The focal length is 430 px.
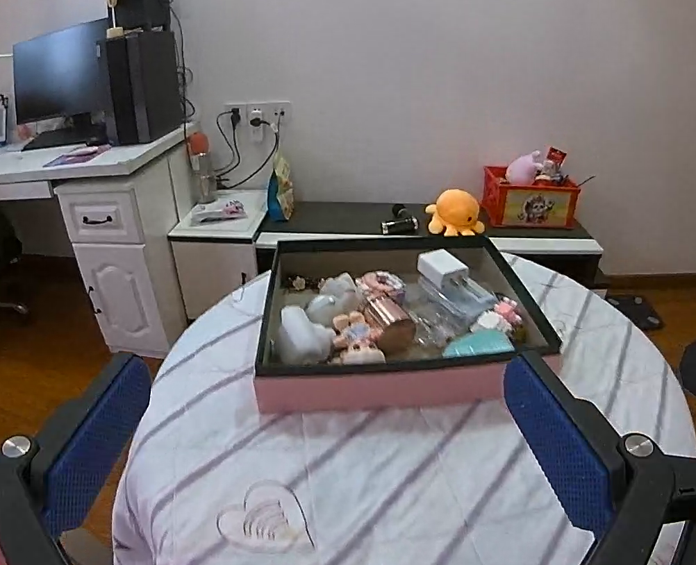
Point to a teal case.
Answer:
(478,345)

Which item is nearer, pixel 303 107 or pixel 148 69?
pixel 148 69

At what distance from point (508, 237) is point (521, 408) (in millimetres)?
1365

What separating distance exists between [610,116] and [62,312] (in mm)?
2486

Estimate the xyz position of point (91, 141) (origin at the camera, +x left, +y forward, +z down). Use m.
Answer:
(0.906, 1.255, -0.479)

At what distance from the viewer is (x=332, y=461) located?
1.075 ft

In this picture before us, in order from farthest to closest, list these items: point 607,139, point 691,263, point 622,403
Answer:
point 691,263 → point 607,139 → point 622,403

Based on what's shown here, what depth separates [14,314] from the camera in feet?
5.111

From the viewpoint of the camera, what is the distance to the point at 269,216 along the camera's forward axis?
1.492 m

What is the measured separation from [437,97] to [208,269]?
39.89 inches

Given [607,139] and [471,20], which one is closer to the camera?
[471,20]

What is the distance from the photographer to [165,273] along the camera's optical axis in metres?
1.339

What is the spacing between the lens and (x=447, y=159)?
1.536 metres

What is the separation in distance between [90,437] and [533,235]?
1482 mm

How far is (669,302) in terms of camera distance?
165.9cm

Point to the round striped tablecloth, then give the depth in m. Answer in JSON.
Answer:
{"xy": [403, 502], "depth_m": 0.294}

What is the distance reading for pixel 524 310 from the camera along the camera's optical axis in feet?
1.449

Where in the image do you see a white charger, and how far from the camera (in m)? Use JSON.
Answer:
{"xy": [442, 266], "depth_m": 0.485}

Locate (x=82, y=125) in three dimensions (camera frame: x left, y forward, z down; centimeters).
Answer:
(106.9, 139.6, -60.5)

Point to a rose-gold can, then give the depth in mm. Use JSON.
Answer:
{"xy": [390, 322], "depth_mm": 416}

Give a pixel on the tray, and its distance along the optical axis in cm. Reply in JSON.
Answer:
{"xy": [380, 391], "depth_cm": 36.6}

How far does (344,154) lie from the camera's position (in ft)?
5.069
